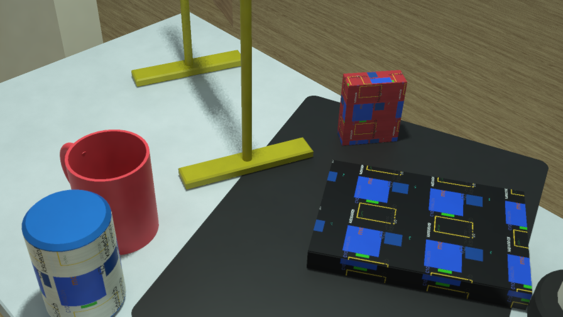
Do you think the can seen at (75, 254) or the mug seen at (120, 191) is closer to the camera?
Answer: the can
please estimate depth for the book seen at (423, 234)
Answer: 26.4 in
Verify: the spot at pixel (424, 55) has smaller depth from the camera than the box seen at (371, 107). (yes/no)
Answer: no
What's the distance to the spot at pixel (305, 123) from the camera position?
Answer: 33.7 in
What's the distance to the spot at pixel (154, 234) from the camera position?
Answer: 27.2 in
